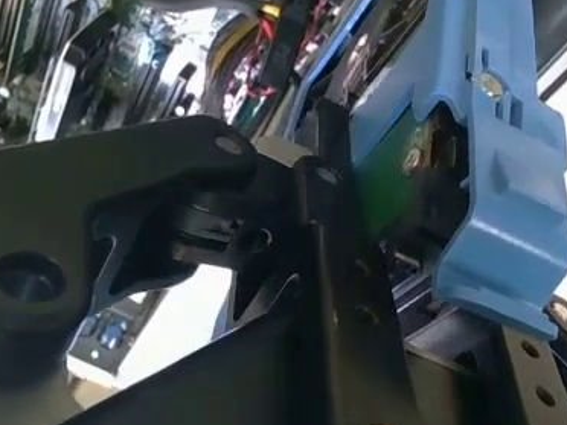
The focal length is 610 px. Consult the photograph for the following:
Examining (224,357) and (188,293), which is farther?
(188,293)

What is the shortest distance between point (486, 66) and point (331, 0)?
8.37 inches

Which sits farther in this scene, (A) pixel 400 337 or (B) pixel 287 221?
(B) pixel 287 221

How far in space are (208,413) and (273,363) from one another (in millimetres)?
12

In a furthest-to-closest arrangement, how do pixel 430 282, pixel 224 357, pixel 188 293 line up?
pixel 188 293 > pixel 430 282 > pixel 224 357

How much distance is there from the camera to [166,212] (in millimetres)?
102

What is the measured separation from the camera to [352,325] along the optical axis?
3.15 inches

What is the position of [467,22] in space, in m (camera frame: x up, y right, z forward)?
(0.039, 0.038, 0.119)

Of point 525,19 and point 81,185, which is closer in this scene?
point 81,185

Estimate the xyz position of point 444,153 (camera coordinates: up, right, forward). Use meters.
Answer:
(0.011, 0.029, 0.106)

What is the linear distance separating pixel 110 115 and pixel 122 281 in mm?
389

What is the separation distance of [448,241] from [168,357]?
1.056 feet

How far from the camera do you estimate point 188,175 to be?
0.329ft

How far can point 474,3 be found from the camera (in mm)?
118

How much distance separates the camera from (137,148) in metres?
0.098

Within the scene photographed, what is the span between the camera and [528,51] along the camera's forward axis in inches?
4.51

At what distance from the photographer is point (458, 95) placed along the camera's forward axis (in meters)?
0.107

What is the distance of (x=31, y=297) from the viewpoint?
7.6cm

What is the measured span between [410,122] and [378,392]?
6.1cm

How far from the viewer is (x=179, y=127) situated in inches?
4.19

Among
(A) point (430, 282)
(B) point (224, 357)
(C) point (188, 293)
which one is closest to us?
(B) point (224, 357)

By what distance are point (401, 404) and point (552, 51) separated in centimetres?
17.8

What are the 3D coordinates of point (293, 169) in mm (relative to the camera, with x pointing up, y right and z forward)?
(8, 2, 117)
